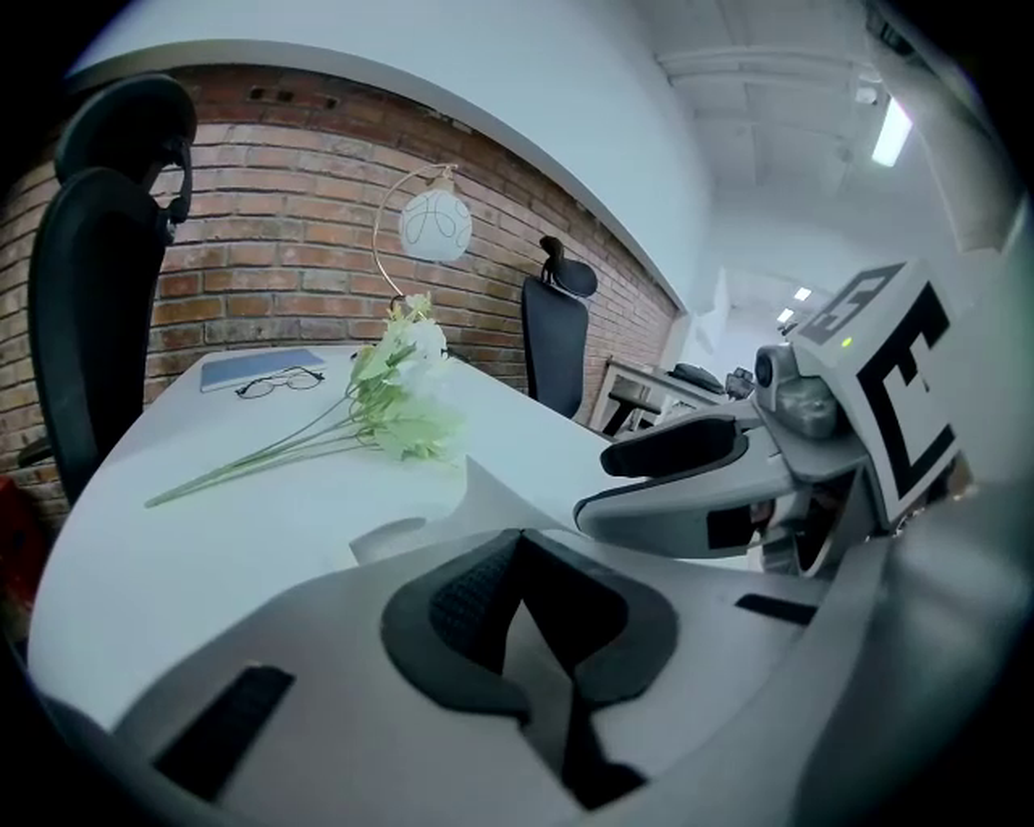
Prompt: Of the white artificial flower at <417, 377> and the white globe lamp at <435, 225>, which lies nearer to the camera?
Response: the white artificial flower

